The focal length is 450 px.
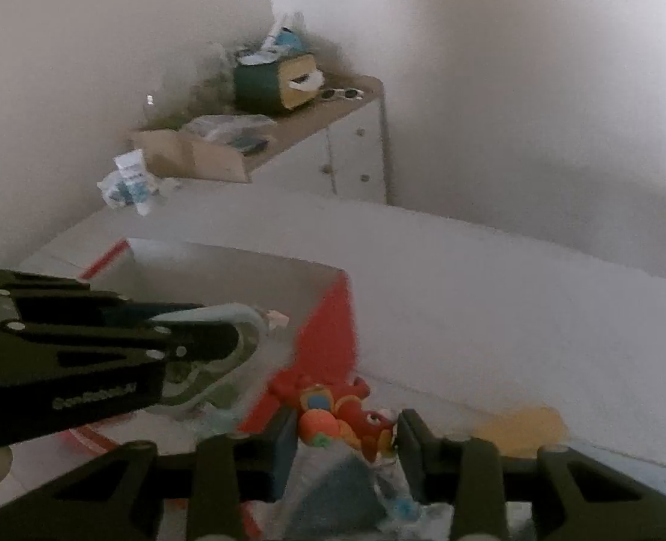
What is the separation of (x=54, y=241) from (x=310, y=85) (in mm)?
700

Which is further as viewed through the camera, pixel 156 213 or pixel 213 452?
pixel 156 213

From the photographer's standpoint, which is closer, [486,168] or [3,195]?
[3,195]

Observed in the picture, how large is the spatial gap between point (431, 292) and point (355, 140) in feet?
2.453

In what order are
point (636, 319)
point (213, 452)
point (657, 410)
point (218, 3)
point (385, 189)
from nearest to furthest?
point (213, 452)
point (657, 410)
point (636, 319)
point (218, 3)
point (385, 189)

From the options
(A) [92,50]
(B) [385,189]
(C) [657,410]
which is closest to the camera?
(C) [657,410]

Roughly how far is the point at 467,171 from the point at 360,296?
2.832 ft

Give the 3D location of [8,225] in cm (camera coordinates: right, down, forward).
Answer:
(-64.1, -10.6, 71.6)

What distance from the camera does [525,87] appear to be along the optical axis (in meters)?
1.011

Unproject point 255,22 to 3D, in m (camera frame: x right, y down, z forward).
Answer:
(-0.234, -0.742, 1.177)

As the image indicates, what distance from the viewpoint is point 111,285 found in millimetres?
459

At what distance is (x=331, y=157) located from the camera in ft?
3.482

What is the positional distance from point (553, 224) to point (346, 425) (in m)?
1.219

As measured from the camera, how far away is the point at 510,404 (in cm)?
36.3

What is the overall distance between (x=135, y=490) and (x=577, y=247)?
131.9 centimetres

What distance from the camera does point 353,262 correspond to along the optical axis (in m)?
0.567

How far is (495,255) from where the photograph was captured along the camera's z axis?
545 mm

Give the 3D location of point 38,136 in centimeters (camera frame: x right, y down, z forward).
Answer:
(-58.8, -28.1, 72.9)

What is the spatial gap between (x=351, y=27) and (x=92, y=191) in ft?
2.677

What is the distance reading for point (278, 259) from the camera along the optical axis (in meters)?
0.394

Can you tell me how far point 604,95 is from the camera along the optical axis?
0.904m

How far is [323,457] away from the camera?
0.345 metres
